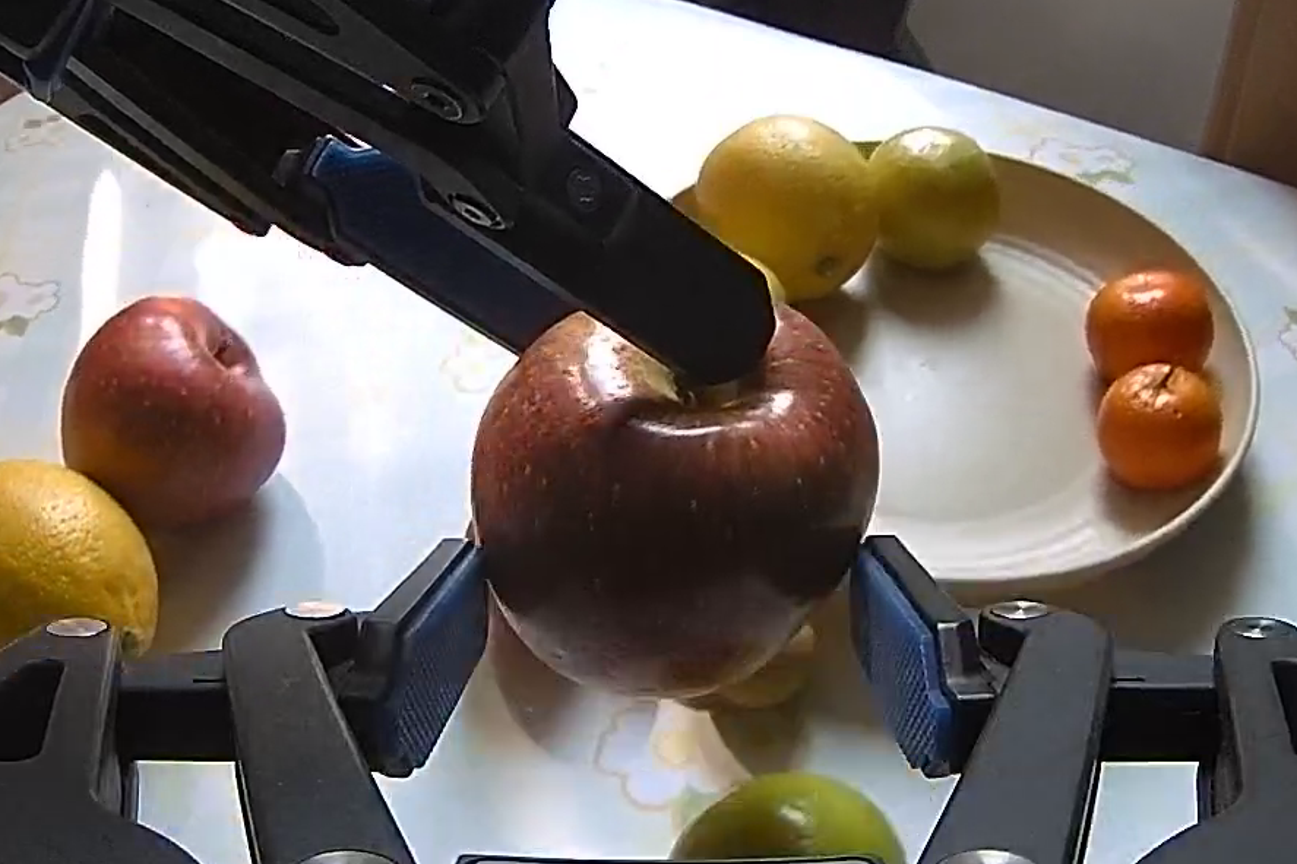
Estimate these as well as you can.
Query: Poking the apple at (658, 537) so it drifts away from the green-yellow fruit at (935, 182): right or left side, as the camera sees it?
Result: right
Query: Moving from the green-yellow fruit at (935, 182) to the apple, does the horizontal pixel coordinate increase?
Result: no
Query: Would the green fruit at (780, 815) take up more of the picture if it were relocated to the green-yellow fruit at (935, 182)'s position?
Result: no
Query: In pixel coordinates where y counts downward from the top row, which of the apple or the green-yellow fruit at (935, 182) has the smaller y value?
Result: the green-yellow fruit
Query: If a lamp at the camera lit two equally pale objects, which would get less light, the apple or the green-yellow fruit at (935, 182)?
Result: the green-yellow fruit
